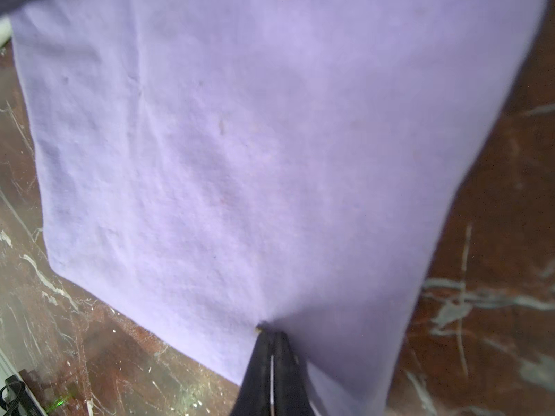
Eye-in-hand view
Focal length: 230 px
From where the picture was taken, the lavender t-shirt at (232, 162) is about 0.083 m away.
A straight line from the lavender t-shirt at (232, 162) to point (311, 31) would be 0.043 m long.
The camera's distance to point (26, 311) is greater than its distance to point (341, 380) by 0.182 m.
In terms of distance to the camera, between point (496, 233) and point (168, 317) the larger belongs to point (168, 317).
